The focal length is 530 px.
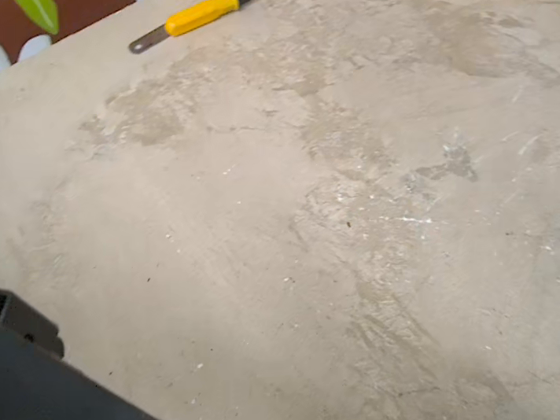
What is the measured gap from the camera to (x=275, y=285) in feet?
1.154

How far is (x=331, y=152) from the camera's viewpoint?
414 mm

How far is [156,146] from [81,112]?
0.085 metres

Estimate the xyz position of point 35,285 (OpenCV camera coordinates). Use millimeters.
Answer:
(-172, 49, 364)

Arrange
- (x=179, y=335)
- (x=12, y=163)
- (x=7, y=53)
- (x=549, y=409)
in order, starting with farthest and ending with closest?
(x=7, y=53), (x=12, y=163), (x=179, y=335), (x=549, y=409)

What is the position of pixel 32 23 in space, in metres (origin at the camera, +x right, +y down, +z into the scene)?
(-0.258, -0.180, 0.545)

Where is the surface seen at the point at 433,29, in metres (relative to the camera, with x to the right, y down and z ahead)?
(0.139, -0.152, 0.491)

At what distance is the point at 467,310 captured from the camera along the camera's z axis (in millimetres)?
334

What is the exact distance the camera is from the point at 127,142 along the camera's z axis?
1.429 feet

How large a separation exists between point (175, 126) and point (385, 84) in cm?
18.0

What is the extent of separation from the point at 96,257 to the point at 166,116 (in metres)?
0.135

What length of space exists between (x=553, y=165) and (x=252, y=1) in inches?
12.30

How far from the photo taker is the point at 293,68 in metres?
0.473

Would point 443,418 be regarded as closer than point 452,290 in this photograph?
Yes

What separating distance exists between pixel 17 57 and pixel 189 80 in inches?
8.57

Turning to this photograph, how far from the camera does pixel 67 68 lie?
0.496 meters

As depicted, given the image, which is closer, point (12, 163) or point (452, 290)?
point (452, 290)

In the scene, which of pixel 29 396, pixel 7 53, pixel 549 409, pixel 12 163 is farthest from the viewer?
pixel 7 53

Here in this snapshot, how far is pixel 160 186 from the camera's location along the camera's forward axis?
1.335 ft

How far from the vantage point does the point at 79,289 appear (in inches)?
14.15

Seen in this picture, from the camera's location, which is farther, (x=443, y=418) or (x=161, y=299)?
(x=161, y=299)

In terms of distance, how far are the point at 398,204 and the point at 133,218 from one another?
194mm

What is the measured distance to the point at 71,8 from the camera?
0.562 meters
